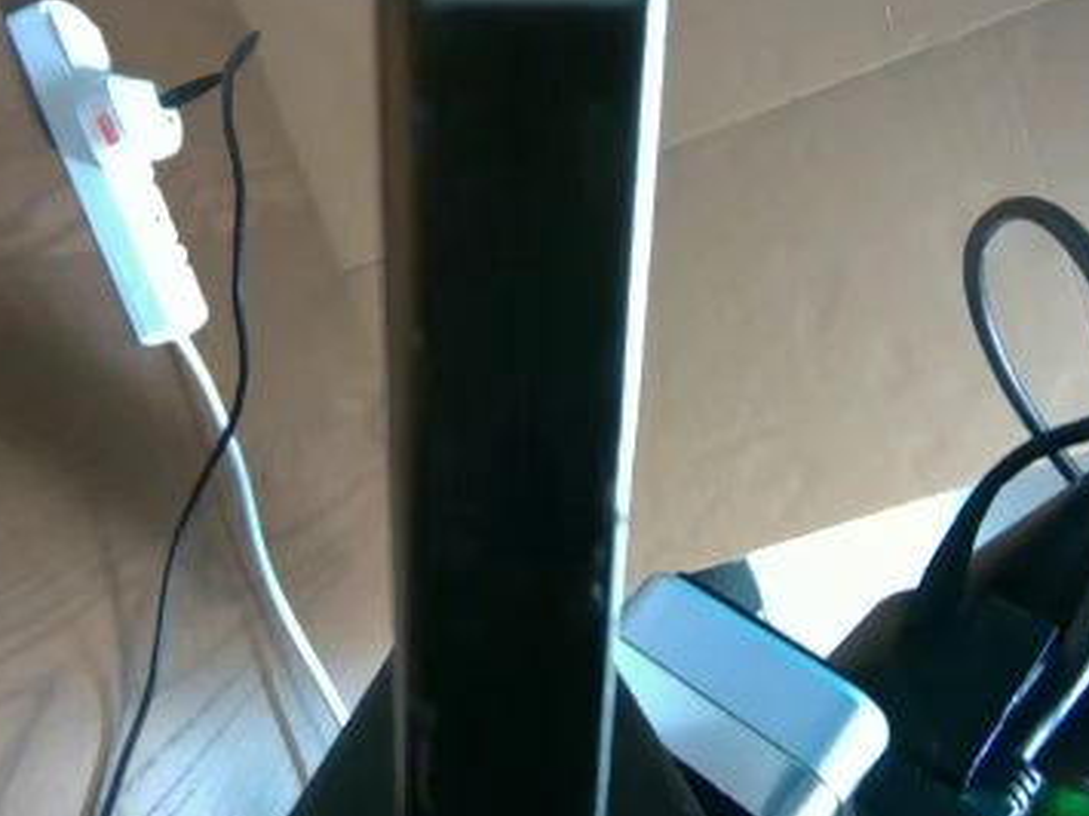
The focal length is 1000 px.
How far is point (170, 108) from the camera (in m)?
0.586
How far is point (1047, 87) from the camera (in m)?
0.852
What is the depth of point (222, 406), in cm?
64.3
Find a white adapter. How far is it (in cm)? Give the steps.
Position in the image: (111, 127)
Endpoints: (60, 2), (200, 326)
Apparent span = sqrt((200 - 60)^2 + (326 - 2)^2) = 353 px
Actual span: about 20.3 cm
Distance from the camera = focal length * actual span / apparent span = 1000 * 20.3 / 353 = 57.5 cm
